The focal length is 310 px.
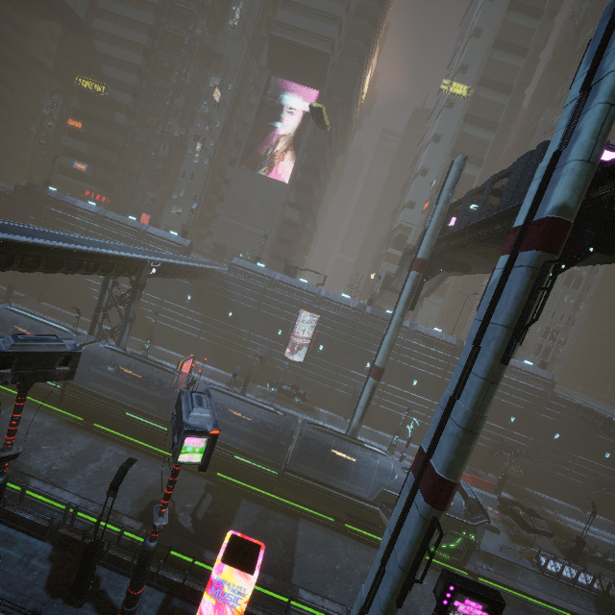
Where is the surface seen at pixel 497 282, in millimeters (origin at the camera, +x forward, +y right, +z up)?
(11094, 6847, 919)

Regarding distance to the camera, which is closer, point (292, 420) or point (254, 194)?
point (292, 420)

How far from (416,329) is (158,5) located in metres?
60.2

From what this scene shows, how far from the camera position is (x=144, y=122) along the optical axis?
50375 mm

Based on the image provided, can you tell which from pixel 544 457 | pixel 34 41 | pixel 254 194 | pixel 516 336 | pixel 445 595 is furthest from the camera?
pixel 34 41

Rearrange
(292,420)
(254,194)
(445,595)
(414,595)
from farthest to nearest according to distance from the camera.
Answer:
1. (254,194)
2. (292,420)
3. (414,595)
4. (445,595)

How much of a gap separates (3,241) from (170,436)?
51.1 feet

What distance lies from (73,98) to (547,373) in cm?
7750

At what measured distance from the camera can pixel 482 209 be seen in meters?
18.1

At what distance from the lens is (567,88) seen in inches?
2101

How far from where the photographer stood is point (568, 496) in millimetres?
37250

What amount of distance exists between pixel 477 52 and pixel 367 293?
45.2 meters

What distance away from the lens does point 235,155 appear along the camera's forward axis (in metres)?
51.0

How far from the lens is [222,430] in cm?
2398

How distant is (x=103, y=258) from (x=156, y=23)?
162ft

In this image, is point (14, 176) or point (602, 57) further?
point (14, 176)

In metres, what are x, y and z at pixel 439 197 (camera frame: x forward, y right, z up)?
(23.91, 10.27, 8.55)

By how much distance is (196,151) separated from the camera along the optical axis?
49938 millimetres

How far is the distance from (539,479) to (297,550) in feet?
114

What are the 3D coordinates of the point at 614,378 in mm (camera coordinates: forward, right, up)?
(55875, 55788, -12834)

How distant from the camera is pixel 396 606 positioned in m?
10.8

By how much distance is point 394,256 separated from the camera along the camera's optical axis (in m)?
56.9

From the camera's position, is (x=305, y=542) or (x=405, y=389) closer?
(x=305, y=542)
